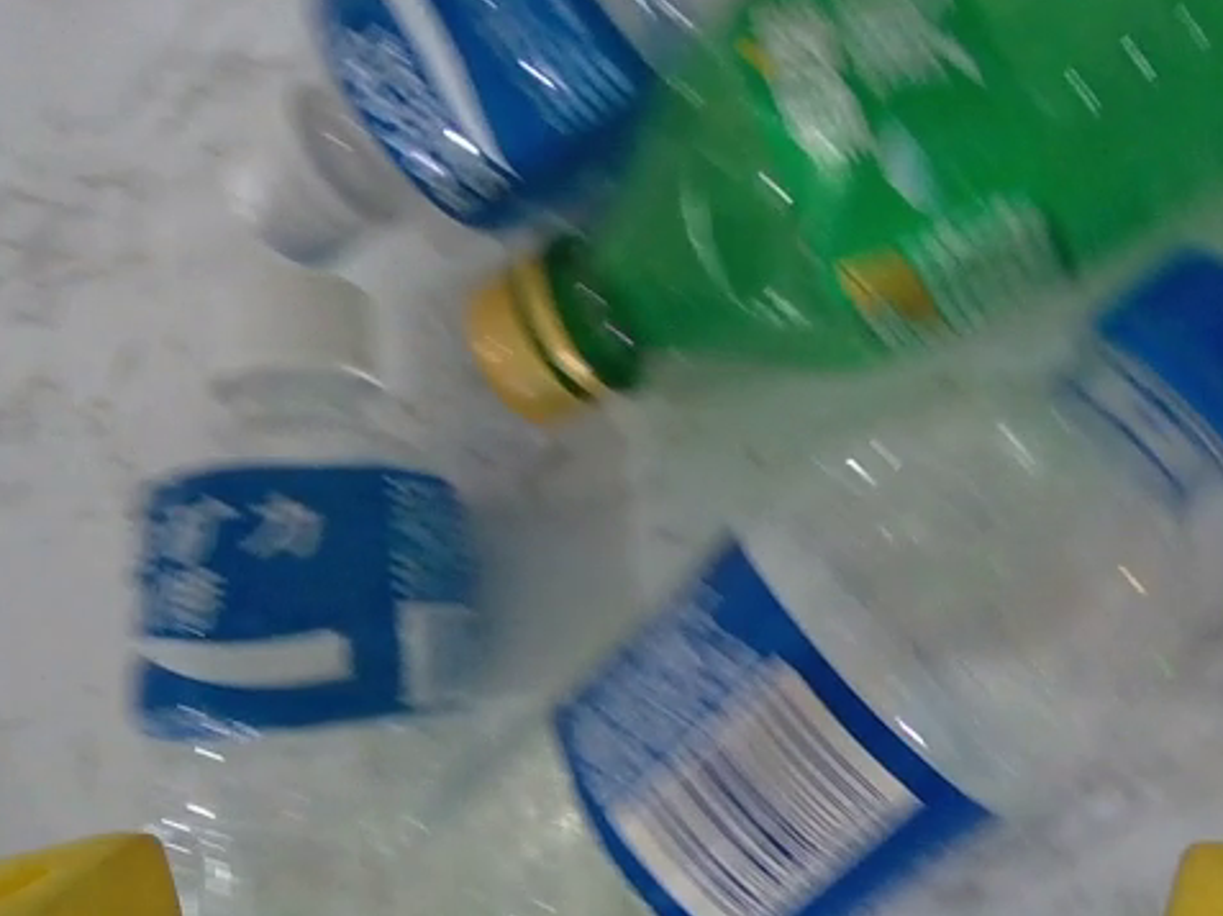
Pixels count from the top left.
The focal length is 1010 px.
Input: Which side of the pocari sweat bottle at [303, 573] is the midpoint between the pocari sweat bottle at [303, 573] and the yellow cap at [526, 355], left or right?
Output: Right
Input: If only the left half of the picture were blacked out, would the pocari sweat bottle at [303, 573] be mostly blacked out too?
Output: Yes
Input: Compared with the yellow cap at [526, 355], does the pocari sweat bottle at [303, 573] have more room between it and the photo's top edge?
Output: Yes
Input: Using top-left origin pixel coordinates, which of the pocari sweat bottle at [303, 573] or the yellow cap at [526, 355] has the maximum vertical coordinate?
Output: The pocari sweat bottle
